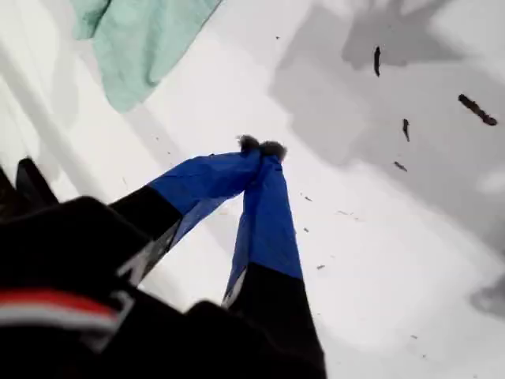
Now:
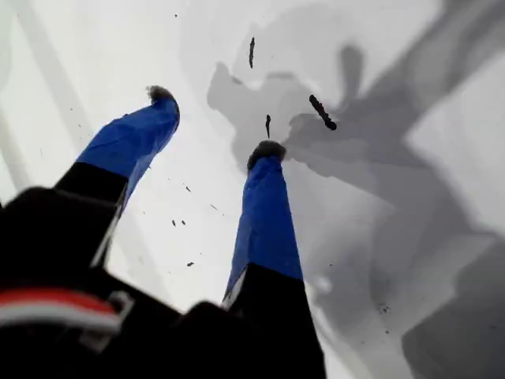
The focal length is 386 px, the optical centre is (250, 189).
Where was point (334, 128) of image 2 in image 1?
[493, 123]
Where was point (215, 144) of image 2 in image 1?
[341, 153]
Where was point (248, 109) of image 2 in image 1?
[379, 116]
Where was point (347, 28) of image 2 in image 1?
[501, 24]
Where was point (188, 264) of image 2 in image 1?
[319, 267]
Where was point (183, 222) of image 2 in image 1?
[306, 229]
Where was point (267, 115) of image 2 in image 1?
[404, 119]
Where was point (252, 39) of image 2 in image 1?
[377, 48]
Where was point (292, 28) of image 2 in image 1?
[430, 32]
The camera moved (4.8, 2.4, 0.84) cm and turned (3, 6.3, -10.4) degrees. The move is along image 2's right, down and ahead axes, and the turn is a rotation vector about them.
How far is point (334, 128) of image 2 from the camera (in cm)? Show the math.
In image 1: (493, 123)
Lens distortion: small
Corrected for the turn = (493, 123) rotated by (-3, -6.3, 10.4) degrees = (442, 185)
Shift in x = 442 - 334 = 108 px
Pixels from centre = 442 - 250 = 192 px
Depth = (focal length * move right - pixels from centre * move ahead) / shift = (386 * 4.8 - 192 * 0.84) / 108 = (1852.8 - 161.28) / 108 = 1691.52 / 108 = 15.7 cm
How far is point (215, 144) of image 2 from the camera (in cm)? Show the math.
In image 1: (341, 153)
Lens distortion: small
Corrected for the turn = (341, 153) rotated by (-3, -6.3, 10.4) degrees = (300, 187)
Shift in x = 300 - 215 = 85 px
Pixels from centre = 300 - 250 = 50 px
Depth = (focal length * move right - pixels from centre * move ahead) / shift = (386 * 4.8 - 50 * 0.84) / 85 = (1852.8 - 42) / 85 = 1810.8 / 85 = 21.3 cm
